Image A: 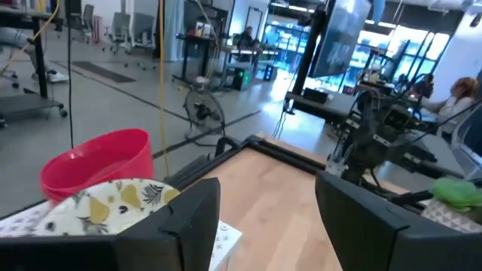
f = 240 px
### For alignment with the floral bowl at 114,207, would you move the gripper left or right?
left

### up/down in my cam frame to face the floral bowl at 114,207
down

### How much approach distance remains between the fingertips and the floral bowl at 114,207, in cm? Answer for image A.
9.6

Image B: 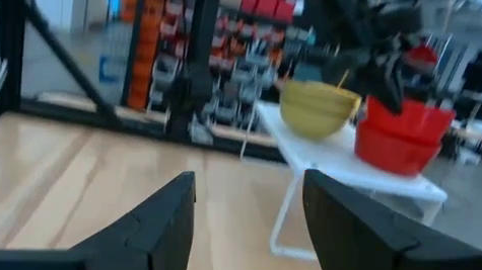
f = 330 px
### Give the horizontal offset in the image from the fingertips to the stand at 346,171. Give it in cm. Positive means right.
+16.9

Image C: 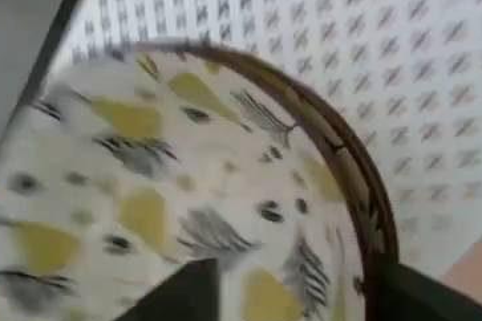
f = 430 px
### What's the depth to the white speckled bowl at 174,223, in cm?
12.7

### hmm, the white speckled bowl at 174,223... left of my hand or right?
left

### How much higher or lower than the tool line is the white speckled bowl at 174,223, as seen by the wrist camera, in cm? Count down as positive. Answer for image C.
-0.2

